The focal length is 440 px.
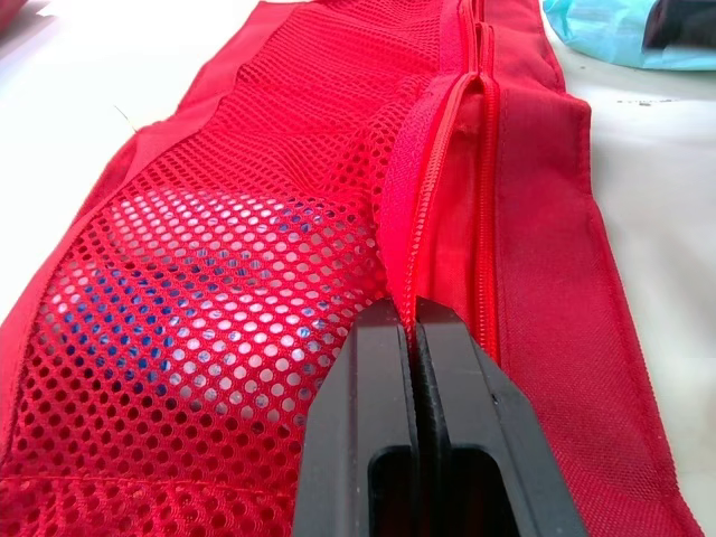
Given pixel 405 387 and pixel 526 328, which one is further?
pixel 526 328

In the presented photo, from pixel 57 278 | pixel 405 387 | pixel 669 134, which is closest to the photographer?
pixel 405 387

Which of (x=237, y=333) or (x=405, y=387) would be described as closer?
(x=405, y=387)

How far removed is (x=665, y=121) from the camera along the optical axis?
0.17 m

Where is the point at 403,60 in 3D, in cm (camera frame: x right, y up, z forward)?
(1.9, 9.1, 19.0)

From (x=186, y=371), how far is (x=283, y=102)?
0.13 m

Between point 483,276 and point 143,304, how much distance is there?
0.282 ft

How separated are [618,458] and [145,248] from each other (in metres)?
0.12

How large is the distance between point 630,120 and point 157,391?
0.644 ft

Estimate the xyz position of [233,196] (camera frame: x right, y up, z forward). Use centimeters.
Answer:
(-3.8, 2.2, 13.3)

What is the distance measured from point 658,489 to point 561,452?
0.75 inches

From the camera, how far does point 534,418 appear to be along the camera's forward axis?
63 mm

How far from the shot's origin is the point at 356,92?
0.18 m

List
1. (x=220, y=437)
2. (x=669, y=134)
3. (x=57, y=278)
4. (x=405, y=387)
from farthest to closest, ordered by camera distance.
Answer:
(x=669, y=134), (x=57, y=278), (x=220, y=437), (x=405, y=387)

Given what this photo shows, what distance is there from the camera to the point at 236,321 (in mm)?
101

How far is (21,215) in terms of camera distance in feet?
0.61

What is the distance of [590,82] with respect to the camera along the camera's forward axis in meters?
0.20

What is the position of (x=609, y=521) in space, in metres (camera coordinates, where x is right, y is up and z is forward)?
(0.047, -0.047, 0.081)

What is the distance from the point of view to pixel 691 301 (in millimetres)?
118

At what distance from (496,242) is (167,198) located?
0.326ft

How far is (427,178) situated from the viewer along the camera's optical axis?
0.11 m

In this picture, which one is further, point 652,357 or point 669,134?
point 669,134

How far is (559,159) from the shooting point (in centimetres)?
14.6
